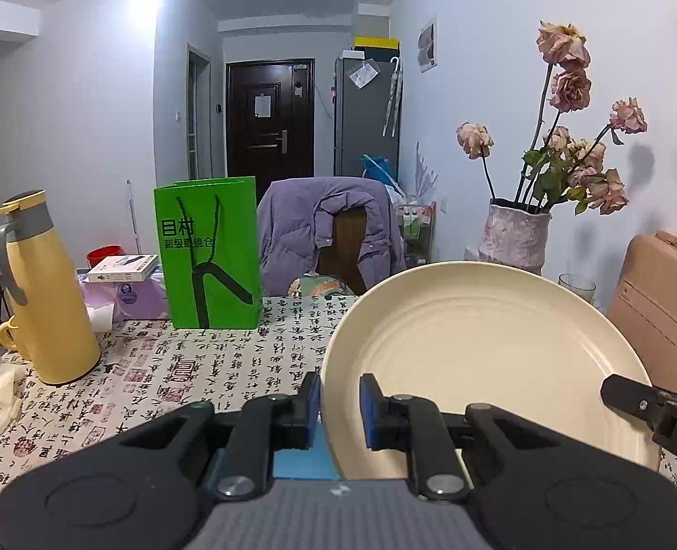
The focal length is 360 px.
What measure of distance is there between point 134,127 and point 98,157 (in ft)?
1.345

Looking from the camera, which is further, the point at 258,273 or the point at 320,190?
the point at 320,190

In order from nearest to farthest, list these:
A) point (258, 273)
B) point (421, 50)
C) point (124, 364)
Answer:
point (124, 364) → point (258, 273) → point (421, 50)

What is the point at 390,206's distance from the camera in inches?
52.74

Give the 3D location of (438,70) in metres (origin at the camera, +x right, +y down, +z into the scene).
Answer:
(0.613, -1.277, 1.900)

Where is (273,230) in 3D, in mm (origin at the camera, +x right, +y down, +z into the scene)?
(-234, -162, 1282)

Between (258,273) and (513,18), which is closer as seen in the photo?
(258,273)

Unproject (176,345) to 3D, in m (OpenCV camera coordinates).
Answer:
(-0.292, 0.123, 0.587)

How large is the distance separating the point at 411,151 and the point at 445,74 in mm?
896

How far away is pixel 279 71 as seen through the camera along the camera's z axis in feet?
14.082

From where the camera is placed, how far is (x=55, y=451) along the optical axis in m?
0.331

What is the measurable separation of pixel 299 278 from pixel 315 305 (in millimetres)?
454

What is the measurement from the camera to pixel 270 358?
0.576 meters

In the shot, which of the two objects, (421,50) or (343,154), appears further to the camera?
(343,154)

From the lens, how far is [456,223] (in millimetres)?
1841

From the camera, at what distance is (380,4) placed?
2.974 metres

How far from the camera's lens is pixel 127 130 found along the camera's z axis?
234.1 cm

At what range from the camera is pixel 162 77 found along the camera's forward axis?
2.407 metres

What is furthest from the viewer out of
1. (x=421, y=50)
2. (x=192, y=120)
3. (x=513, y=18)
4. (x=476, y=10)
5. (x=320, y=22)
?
(x=320, y=22)

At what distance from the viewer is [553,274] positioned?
0.972m

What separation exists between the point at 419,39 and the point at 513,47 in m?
1.267

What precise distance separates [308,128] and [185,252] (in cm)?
448.7

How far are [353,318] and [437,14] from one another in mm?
2409
